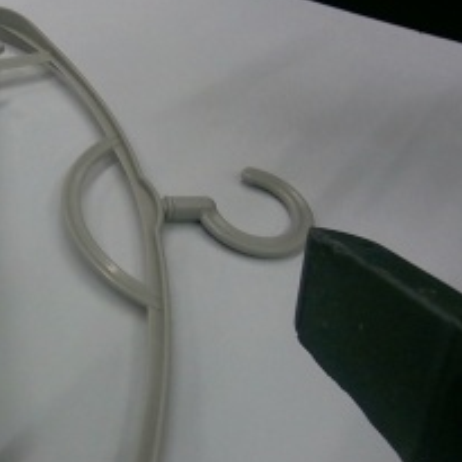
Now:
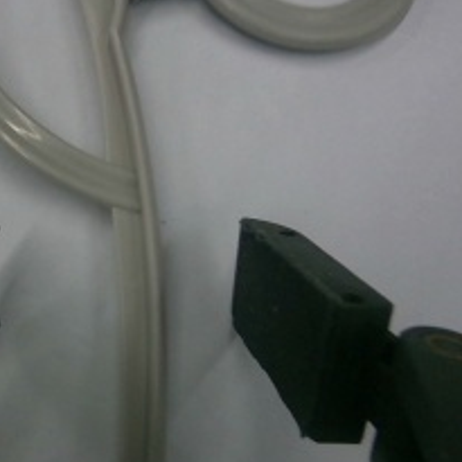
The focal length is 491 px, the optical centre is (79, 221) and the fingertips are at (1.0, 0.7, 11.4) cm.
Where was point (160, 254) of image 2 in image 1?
[171, 340]
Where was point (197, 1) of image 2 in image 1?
[199, 227]
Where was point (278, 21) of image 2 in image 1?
[243, 241]
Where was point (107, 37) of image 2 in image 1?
[152, 231]
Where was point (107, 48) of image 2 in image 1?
[151, 236]
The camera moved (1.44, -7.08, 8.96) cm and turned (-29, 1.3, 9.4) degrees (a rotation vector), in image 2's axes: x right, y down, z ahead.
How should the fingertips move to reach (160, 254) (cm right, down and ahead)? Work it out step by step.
In image 1: (171, 340)
Lens distortion: small
Without the rotation = (171, 340) rotated by (29, -1.3, -9.4) degrees = (158, 71)
Disparity in y = 71 - 254 = -183 px
Pixels from centre = 71 - 221 = -150 px
Depth = (focal length · move down - pixels from centre · move ahead) / disparity = (491 · (-7.08) - (-150) · 8.96) / (-183) = (-3476.28 - (-1344)) / (-183) = -2132.28 / (-183) = 11.7 cm
Right of the camera = (x - centre x) · depth / focal length = (160 - 79) · 11.7 / 491 = 1.9 cm
Down from the camera = (y - centre y) · depth / focal length = (254 - 221) · 11.7 / 491 = 0.8 cm
Offset = (right, down, depth) - fingertips = (1.9, 0.8, 11.7) - (1.0, 0.7, 11.4) = (0.9, 0.1, 0.3) cm
If I closed now, would that point be between the fingertips? yes
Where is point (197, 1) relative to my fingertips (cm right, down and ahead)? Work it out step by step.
In image 1: (199, 227)
Lens distortion: small
Without the rotation = (199, 227) rotated by (29, -1.3, -9.4) degrees = (180, -65)
Disparity in y = -65 - 1 = -66 px
Pixels from centre = -65 - 221 = -286 px
Depth = (focal length · move down - pixels from centre · move ahead) / disparity = (491 · (-7.08) - (-286) · 8.96) / (-66) = (-3476.28 - (-2562.56)) / (-66) = -913.72 / (-66) = 13.8 cm
Right of the camera = (x - centre x) · depth / focal length = (197 - 79) · 13.8 / 491 = 3.3 cm
Down from the camera = (y - centre y) · depth / focal length = (1 - 221) · 13.8 / 491 = -6.2 cm
Offset = (right, down, depth) - fingertips = (3.3, -6.2, 13.8) - (1.0, 0.7, 11.4) = (2.3, -6.9, 2.4) cm
If I closed now, would that point be between the fingertips? no
